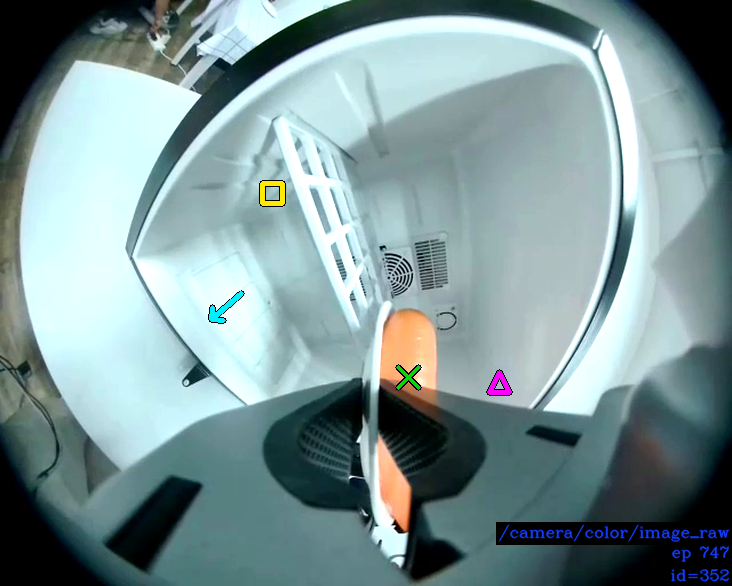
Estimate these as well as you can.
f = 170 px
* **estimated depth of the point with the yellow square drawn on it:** 20 cm
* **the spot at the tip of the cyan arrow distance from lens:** 22 cm
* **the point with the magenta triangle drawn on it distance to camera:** 20 cm
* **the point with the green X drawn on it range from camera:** 12 cm
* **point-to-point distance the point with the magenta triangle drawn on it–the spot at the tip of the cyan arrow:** 44 cm
